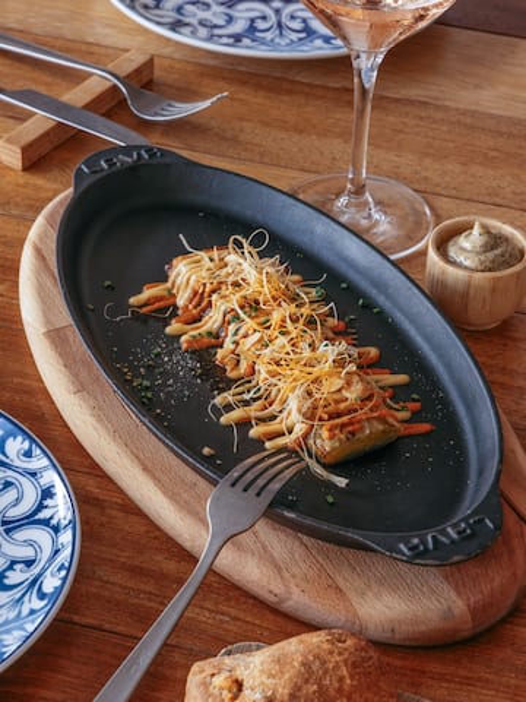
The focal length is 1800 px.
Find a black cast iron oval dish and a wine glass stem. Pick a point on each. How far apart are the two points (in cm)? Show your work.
Black cast iron oval dish: pixel (355, 278), depth ≈ 98.5 cm
Wine glass stem: pixel (361, 126), depth ≈ 103.5 cm
Gap across the image ≈ 9.0 cm
Depth gap = 103.5 − 98.5 = 5.0 cm
Distance = √(gap across the image² + depth gap²) = √(9.0² + 5.0²) = 10.3 cm
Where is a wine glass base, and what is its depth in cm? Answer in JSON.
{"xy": [374, 211], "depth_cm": 108.1}
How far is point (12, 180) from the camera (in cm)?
109.9
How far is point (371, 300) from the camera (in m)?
0.975
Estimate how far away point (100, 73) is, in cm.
116.4
